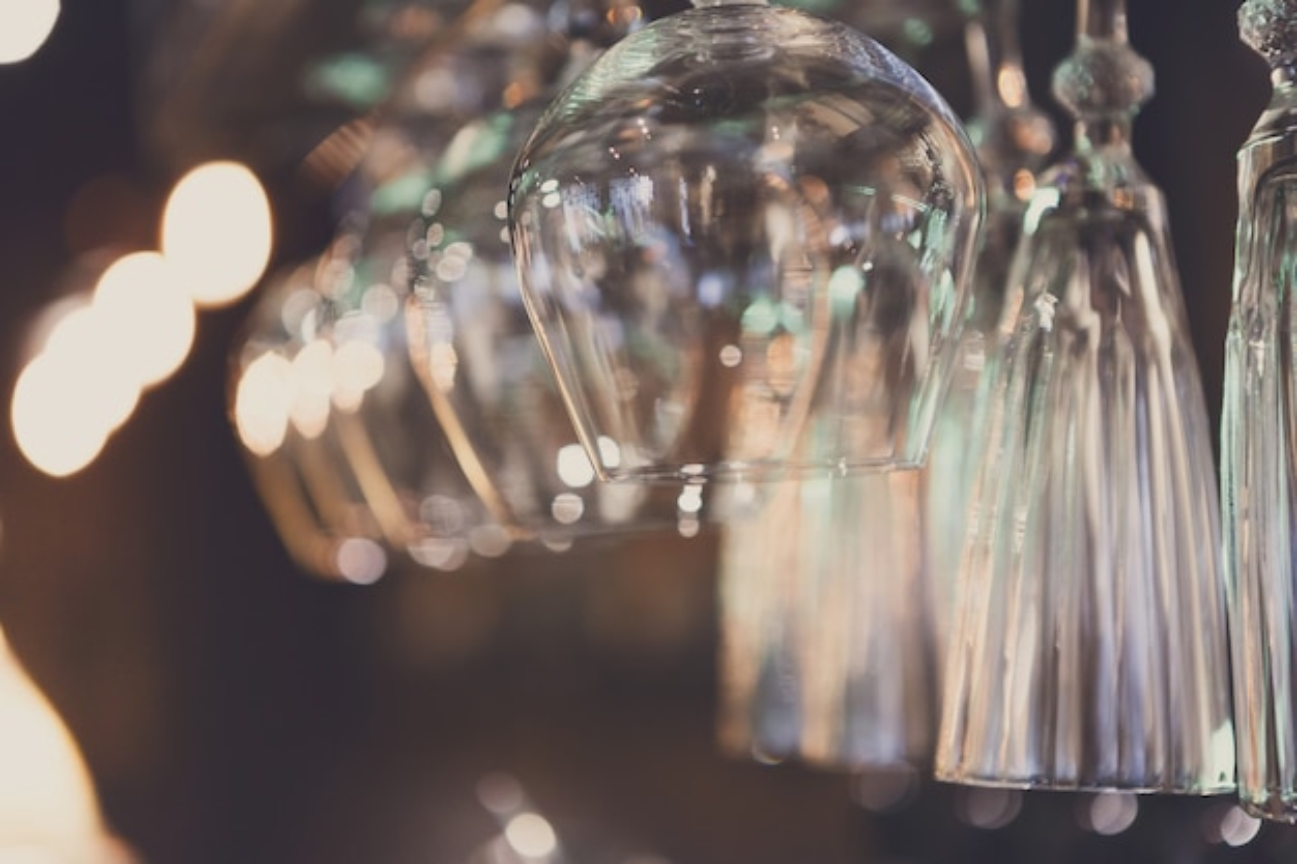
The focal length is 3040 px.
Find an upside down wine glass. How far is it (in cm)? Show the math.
Position in the image: (829, 626)
Edge pixels: (825, 767), (833, 477)
Apparent size = √((833 - 825)² + (767 - 477)²) = 290 px
Real size ≈ 7.0 cm
Depth = focal length × real size / apparent size = 3040 × 7.0 / 290 = 73.4 cm
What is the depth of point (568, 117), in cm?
49.2
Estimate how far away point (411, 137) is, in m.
0.811
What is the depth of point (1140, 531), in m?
0.537
